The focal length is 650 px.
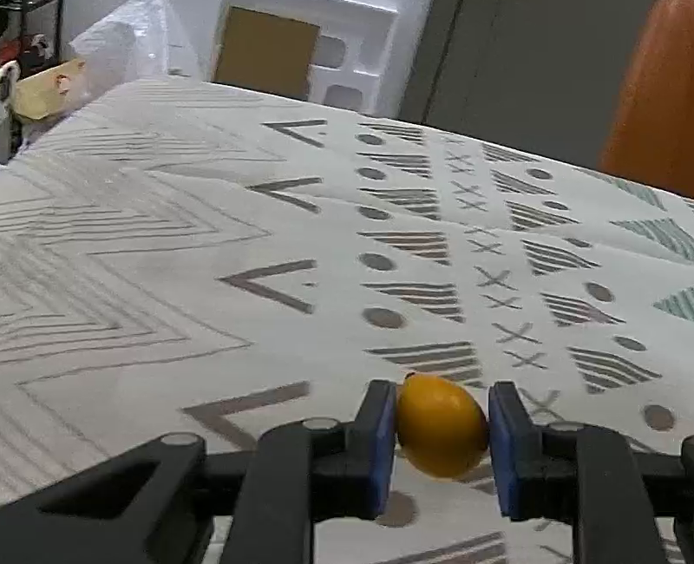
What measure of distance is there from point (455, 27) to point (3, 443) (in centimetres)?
156.9

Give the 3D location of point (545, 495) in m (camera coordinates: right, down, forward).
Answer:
(0.031, 0.035, 0.096)

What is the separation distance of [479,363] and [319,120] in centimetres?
24.4

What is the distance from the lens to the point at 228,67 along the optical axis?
5.206ft

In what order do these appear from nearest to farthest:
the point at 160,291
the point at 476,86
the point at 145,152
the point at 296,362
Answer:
the point at 296,362
the point at 160,291
the point at 145,152
the point at 476,86

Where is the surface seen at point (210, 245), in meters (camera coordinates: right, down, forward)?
(-0.066, -0.017, 0.304)

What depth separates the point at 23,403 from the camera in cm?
20.7

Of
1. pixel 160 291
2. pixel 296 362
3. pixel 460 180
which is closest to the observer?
pixel 296 362

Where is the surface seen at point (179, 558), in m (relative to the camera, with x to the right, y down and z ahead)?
(-0.024, 0.037, 0.080)

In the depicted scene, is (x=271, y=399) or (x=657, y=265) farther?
(x=657, y=265)

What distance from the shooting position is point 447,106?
1.665 meters

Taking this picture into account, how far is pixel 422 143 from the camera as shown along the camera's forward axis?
0.446 m

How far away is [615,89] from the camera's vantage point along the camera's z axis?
62.30 inches

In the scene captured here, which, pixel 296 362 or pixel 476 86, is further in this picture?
pixel 476 86

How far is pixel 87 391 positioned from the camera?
218 mm

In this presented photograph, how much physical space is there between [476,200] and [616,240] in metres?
0.095

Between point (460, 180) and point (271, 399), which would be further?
point (460, 180)

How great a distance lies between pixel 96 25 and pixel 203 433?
1472mm

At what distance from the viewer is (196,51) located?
1.619 m

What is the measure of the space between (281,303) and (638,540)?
22.2 centimetres

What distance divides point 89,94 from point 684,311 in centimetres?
149.9

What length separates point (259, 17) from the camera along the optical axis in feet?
4.991

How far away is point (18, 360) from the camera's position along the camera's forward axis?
0.220 metres
